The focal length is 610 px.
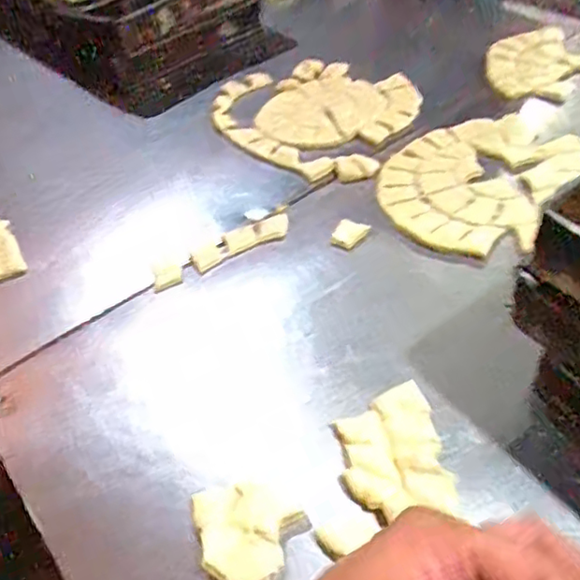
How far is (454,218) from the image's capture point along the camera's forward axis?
0.798 metres

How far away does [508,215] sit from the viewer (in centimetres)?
78.9

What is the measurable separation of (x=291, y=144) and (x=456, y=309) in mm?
397

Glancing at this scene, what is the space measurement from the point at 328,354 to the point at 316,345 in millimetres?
20

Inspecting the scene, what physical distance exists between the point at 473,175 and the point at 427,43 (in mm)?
942

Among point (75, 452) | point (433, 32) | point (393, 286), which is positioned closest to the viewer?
point (75, 452)

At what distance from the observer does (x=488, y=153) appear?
0.907 metres

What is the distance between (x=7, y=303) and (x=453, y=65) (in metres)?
1.364

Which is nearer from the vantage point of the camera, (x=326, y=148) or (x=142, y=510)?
(x=142, y=510)

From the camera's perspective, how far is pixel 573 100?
994 mm

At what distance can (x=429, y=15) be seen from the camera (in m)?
1.594

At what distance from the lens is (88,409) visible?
0.637 m

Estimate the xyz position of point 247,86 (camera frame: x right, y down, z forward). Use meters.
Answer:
(-0.077, -0.366, 1.088)

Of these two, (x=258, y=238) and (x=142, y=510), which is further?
(x=258, y=238)

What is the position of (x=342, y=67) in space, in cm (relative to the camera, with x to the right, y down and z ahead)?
(9.7, -40.7, 110.8)

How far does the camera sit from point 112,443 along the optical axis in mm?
605

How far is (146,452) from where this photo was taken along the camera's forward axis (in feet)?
1.966

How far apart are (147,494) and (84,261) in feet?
1.289

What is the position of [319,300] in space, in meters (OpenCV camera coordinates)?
(0.036, 0.013, 0.733)

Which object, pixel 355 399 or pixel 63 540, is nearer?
pixel 63 540

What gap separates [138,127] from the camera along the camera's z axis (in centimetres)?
111.5

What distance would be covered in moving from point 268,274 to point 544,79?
63.2 centimetres

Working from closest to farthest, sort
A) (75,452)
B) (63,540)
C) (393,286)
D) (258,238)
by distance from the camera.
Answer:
(63,540), (75,452), (393,286), (258,238)
